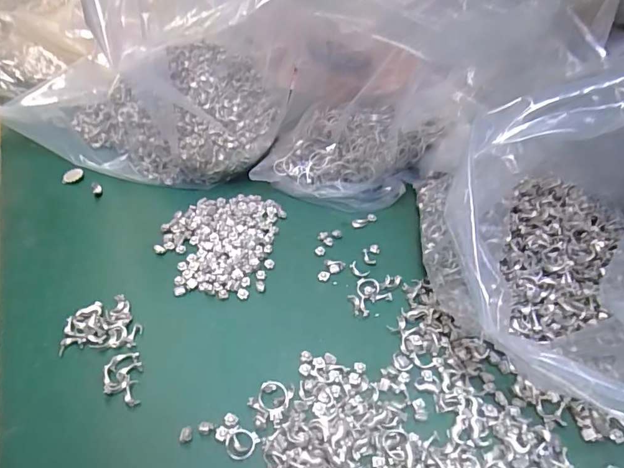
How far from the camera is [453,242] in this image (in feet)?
1.299

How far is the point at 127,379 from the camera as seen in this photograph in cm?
33.1

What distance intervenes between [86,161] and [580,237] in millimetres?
495

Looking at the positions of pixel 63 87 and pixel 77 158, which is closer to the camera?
pixel 77 158

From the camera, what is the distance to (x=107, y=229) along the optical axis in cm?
44.2

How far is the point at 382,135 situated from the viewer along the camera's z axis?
497 mm

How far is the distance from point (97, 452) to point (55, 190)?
0.290 metres

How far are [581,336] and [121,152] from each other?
0.488 m

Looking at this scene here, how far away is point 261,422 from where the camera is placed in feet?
1.041

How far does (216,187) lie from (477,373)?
31.7 centimetres

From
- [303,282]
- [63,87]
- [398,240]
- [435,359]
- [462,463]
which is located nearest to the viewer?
[462,463]

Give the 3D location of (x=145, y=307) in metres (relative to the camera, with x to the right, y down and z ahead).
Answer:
(-0.142, 0.062, 0.379)

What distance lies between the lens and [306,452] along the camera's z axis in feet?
0.990

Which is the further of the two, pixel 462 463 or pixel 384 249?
pixel 384 249

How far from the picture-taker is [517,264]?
386 mm

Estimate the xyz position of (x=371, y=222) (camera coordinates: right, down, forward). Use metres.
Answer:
(0.062, -0.012, 0.479)

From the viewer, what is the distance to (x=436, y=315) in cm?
39.2

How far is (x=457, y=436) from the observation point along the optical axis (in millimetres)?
324

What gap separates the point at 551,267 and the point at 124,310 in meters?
0.358

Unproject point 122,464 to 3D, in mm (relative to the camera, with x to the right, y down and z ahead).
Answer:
(-125, 151, 293)

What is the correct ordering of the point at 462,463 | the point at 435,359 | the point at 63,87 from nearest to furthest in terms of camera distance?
1. the point at 462,463
2. the point at 435,359
3. the point at 63,87

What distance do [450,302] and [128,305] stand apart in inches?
10.72
